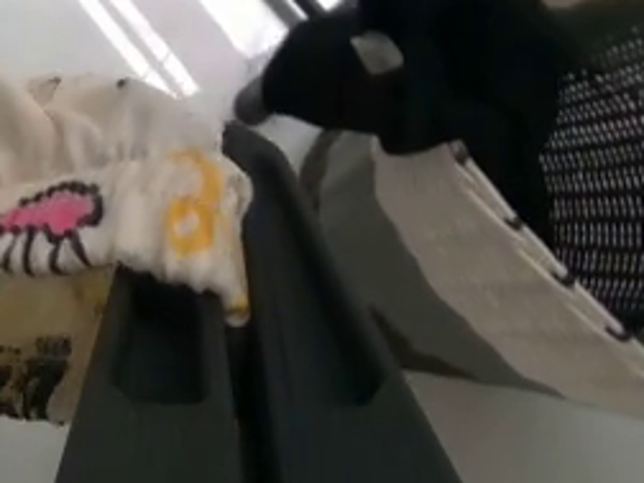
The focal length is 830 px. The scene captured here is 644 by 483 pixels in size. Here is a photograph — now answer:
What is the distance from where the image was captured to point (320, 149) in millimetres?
821

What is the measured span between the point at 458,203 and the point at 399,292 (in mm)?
192

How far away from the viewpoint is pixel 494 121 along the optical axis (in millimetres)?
470

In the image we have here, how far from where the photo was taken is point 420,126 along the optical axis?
456mm

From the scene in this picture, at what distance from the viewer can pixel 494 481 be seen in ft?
3.32

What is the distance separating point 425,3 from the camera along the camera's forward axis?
42.2cm

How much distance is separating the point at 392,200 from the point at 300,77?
129 millimetres

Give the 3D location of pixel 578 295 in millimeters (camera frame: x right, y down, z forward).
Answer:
(136, 28, 494)

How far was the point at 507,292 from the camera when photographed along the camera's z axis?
546mm

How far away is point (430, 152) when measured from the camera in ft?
1.62

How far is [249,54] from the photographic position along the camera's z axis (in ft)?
2.91

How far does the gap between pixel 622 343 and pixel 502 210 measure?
3.81 inches

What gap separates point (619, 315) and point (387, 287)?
326 mm

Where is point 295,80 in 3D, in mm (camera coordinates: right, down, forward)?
(-17, -100, 514)

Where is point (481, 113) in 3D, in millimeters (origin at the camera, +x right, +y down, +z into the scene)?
(82, -69, 460)

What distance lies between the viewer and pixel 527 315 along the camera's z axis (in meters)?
0.55

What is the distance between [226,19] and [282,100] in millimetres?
380

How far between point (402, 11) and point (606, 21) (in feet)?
1.25
